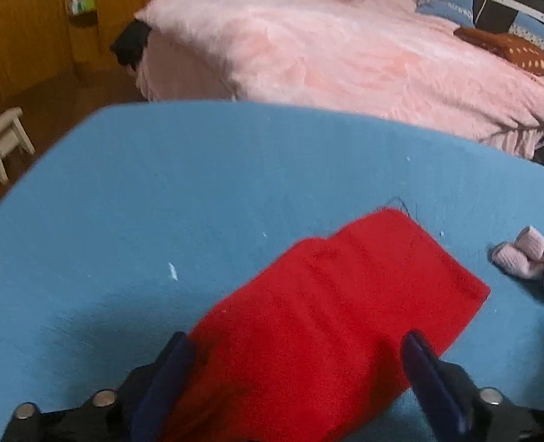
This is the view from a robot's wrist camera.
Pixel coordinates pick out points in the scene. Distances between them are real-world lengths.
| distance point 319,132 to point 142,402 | 238 millimetres. |
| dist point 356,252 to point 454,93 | 499 millimetres. |
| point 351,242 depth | 154 millimetres. |
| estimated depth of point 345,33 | 446 millimetres. |
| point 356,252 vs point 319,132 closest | Point 356,252. |
